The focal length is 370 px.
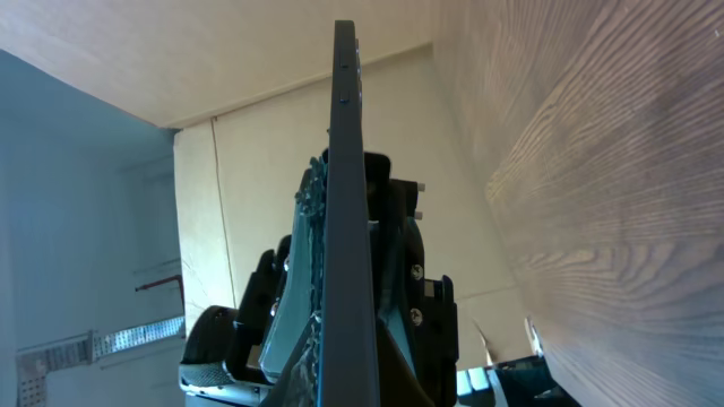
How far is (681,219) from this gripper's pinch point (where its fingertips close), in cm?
26.1

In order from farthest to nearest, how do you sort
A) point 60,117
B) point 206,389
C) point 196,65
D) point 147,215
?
point 147,215 → point 60,117 → point 196,65 → point 206,389

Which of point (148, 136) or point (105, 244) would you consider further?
point (148, 136)

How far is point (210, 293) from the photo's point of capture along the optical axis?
3.296ft

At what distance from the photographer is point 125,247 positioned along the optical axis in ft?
8.550

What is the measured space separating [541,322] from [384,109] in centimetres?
61.0

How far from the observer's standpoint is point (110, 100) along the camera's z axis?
2.774 feet

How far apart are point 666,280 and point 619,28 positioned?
0.627ft

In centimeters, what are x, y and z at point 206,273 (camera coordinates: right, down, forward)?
(-42.4, 19.8, 101.8)

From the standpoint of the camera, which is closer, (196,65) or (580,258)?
(580,258)

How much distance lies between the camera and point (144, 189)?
9.330 ft

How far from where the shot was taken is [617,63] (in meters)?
0.252

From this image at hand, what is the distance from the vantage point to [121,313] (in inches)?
95.39

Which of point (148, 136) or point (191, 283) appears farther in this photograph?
point (148, 136)

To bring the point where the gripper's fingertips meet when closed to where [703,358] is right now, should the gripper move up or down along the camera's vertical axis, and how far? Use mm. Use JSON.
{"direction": "down", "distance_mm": 82}

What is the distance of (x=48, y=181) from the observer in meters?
2.341

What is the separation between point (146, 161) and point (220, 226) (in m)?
2.356

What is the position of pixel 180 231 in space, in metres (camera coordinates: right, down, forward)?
(-0.516, 0.085, 1.056)

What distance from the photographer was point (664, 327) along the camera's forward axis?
0.302 m

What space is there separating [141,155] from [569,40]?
10.574 feet

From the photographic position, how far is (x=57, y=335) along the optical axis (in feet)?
6.899

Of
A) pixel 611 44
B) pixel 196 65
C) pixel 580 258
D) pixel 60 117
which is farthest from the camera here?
pixel 60 117

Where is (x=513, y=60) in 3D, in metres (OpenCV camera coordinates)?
(0.180, -0.165, 0.426)

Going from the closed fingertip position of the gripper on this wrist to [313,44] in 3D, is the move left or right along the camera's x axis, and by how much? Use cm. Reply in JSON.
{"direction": "left", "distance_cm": 9.6}

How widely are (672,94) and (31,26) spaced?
2.812 feet

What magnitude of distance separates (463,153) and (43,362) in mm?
2494

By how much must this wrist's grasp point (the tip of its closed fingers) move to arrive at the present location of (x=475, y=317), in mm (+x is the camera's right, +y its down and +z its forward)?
(268, 230, 745)
